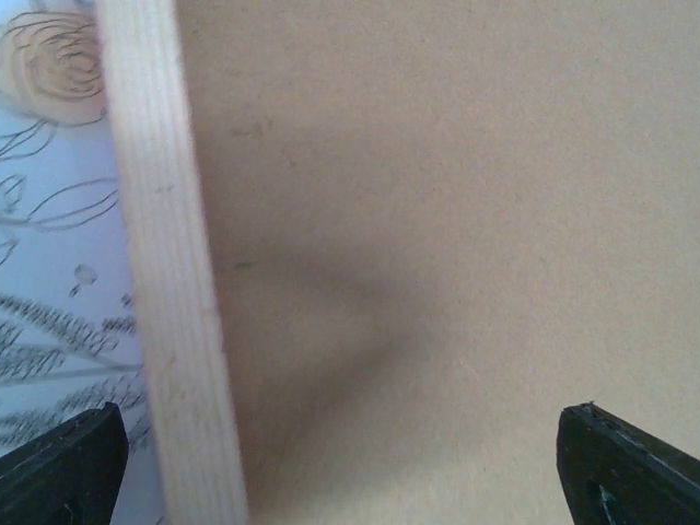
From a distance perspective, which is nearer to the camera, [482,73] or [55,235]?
[55,235]

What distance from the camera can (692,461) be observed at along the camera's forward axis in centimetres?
6.8

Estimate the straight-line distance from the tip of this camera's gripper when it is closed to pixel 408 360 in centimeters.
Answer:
4.5

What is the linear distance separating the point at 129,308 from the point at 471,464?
10.6 centimetres

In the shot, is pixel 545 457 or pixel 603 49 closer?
pixel 545 457

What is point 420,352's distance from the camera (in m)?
0.137

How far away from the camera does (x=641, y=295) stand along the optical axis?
0.606ft

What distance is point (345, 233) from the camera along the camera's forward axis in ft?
0.425

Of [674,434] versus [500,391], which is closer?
[500,391]

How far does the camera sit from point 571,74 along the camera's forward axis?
0.175 meters

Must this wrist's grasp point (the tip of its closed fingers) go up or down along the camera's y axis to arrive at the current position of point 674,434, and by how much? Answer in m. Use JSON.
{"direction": "down", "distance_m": 0.032}

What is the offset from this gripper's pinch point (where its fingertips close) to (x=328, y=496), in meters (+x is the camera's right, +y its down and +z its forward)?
(-0.003, 0.026, 0.026)

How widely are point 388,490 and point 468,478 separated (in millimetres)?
27

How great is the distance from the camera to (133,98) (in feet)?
0.296

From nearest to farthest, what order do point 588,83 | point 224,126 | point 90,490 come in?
point 90,490
point 224,126
point 588,83

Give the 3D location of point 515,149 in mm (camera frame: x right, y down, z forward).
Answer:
(55, -38, 160)

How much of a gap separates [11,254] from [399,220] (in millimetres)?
96

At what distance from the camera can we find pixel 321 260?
4.95 inches

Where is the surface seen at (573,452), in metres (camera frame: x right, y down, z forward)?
(0.042, 0.035, 0.090)

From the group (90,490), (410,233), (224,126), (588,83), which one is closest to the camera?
(90,490)

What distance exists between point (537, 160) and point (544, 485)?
0.353 feet

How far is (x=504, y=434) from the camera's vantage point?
0.488 feet

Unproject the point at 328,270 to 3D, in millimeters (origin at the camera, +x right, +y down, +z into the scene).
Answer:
(-6, 2, 127)

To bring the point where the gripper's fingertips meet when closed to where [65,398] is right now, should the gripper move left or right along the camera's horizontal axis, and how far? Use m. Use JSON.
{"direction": "left", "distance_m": 0.058}

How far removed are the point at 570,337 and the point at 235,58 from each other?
139 mm

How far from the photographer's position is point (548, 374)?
0.522 feet

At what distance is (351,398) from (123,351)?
58mm
